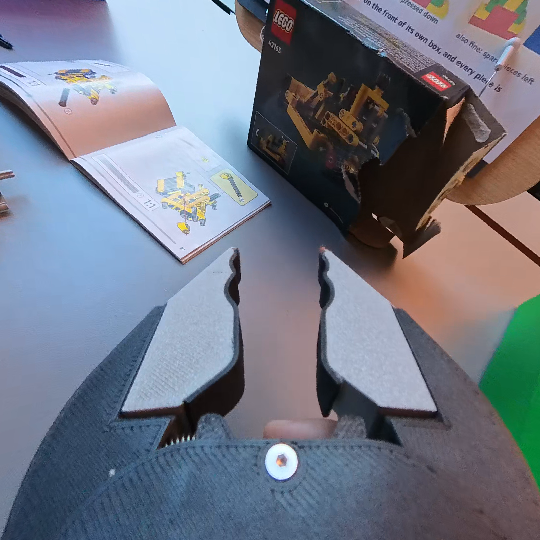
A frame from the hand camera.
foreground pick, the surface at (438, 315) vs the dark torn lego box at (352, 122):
the dark torn lego box at (352, 122)
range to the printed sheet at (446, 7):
0.212 meters
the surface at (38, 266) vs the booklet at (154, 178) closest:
the surface at (38, 266)
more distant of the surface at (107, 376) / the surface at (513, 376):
the surface at (513, 376)
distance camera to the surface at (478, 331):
0.229 meters
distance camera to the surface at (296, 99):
0.215 meters
